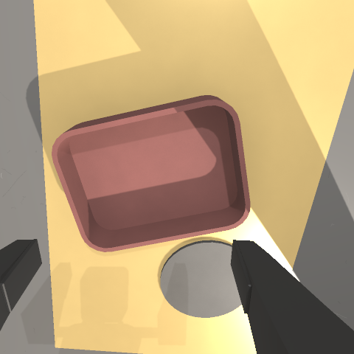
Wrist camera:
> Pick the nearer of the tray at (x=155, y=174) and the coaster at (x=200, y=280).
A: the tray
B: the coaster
A
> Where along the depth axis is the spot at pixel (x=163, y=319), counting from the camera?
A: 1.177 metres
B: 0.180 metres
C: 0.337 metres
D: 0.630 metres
C
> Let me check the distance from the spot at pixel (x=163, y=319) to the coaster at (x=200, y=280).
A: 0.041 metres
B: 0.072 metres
B
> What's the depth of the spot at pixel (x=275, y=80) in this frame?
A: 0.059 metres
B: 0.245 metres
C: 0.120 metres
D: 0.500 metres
B
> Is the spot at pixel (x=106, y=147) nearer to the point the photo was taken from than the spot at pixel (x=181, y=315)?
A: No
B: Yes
B
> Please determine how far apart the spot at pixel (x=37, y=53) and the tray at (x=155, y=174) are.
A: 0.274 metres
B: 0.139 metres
B
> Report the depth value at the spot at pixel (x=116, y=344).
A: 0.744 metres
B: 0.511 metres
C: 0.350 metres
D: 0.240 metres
C
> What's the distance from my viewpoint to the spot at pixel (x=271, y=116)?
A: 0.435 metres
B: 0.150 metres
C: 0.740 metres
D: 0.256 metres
D
